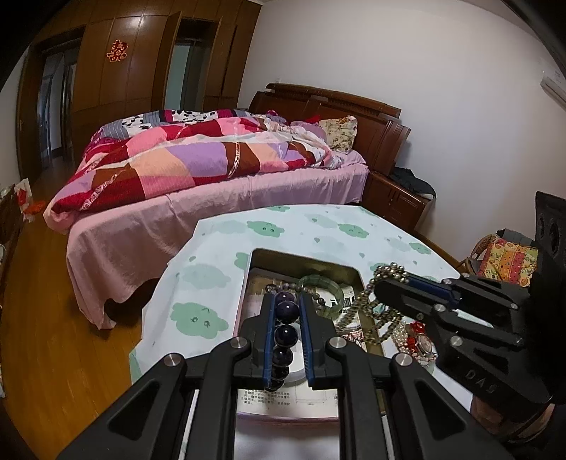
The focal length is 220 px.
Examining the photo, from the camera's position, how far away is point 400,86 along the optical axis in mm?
1370

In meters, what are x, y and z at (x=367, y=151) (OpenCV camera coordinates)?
(0.691, -0.785, 1.635)

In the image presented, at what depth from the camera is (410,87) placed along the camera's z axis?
1.31 m

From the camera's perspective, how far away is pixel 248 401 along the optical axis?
0.15 meters

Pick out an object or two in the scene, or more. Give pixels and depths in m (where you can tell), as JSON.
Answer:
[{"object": "tin", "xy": [304, 260], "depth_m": 0.281}, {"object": "dark bead bracelet", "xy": [285, 334]}, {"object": "green bangle", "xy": [320, 285]}, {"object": "small bead bracelet", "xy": [283, 288]}]

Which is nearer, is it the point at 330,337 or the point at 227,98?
the point at 330,337

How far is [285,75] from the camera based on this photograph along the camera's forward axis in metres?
2.19

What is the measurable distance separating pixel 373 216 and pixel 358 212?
41 mm

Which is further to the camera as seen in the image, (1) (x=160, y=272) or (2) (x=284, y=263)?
(1) (x=160, y=272)

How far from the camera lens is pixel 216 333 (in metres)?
0.20

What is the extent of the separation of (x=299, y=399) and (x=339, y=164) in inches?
57.73

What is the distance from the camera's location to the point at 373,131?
155.2 cm

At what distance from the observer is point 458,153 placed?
1.26 metres

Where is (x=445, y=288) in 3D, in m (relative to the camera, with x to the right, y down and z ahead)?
(0.105, 0.029, 0.113)

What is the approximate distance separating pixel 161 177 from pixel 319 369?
0.80 meters

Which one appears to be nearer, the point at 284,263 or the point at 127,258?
the point at 284,263

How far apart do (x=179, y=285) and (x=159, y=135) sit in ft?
3.01

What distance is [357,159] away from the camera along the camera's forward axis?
1640 millimetres
